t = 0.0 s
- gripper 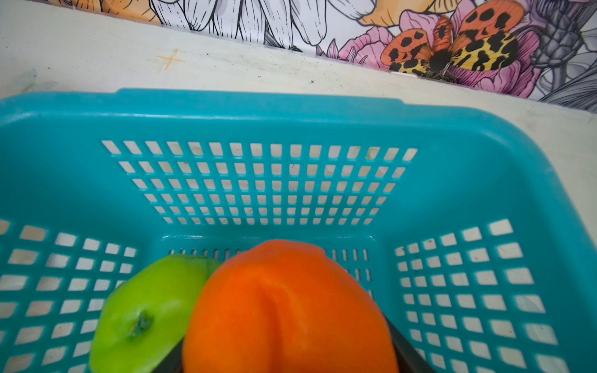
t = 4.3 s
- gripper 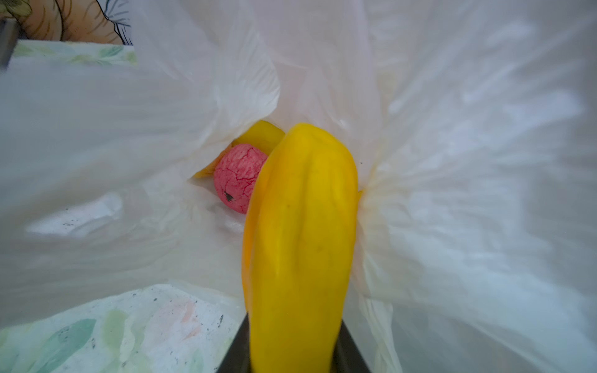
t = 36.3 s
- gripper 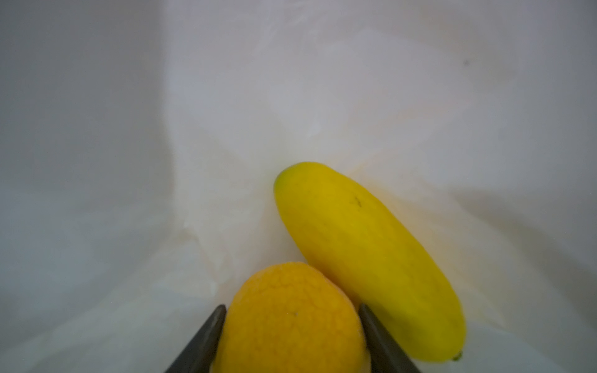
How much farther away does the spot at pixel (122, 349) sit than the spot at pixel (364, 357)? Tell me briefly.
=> The spot at pixel (122, 349) sits 4.3 cm further back.
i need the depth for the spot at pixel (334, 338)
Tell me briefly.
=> I'd estimate 7.2 cm.
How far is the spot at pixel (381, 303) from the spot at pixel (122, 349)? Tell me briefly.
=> Looks like 13.3 cm.
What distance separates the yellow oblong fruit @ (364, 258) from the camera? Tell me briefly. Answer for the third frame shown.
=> The yellow oblong fruit @ (364, 258) sits about 10.3 cm away.
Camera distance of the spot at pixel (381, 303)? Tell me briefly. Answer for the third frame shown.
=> Depth: 9.9 cm.
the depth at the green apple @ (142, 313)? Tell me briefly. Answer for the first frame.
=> Depth: 9.5 cm.
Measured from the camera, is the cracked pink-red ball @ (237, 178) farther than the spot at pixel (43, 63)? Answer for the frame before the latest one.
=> nope
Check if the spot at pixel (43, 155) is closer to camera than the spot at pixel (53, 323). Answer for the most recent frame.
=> nope
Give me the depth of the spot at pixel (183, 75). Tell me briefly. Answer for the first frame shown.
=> It's roughly 25.0 cm from the lens.
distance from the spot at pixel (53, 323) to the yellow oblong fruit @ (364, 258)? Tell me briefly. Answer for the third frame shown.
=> Approximately 16.6 cm.
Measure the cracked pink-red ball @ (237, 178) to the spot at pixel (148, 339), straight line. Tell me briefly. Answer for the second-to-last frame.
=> Looks like 14.9 cm.
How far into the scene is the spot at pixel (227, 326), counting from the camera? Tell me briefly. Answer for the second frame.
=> Depth: 19.1 cm.
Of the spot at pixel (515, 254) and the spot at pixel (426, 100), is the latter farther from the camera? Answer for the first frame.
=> yep
